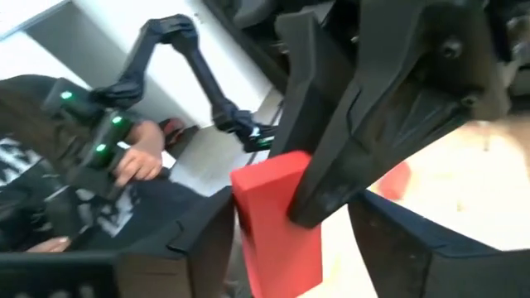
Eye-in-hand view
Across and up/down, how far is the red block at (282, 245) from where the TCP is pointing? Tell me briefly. Move 0.5 centimeters left and 1.9 centimeters down.
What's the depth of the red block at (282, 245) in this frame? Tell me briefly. The camera is 10.9 centimeters from the red block at (282, 245).
